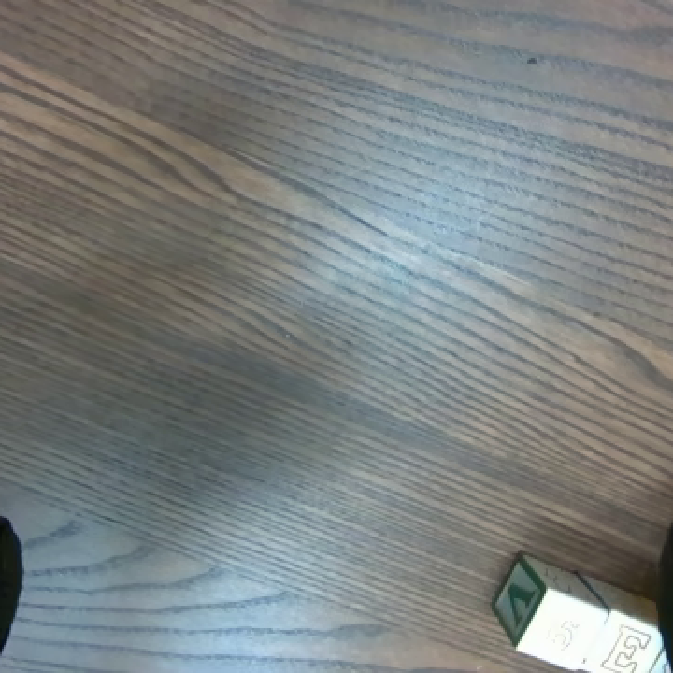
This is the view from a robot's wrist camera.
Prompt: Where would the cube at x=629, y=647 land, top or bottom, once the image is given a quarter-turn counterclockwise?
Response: Top

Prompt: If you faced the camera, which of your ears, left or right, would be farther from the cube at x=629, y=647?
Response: Right

